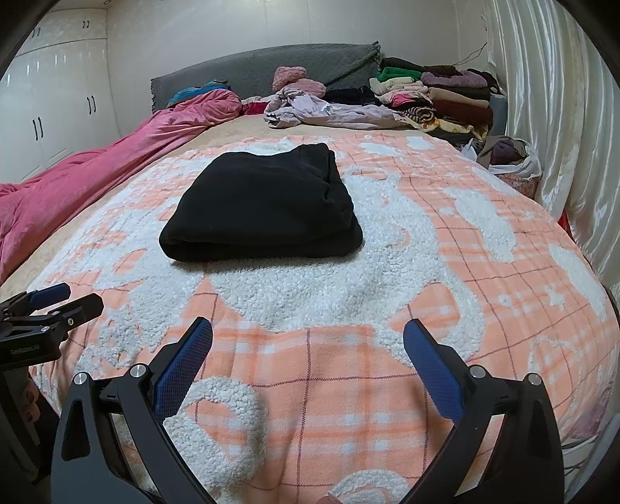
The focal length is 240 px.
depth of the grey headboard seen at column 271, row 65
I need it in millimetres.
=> 1531
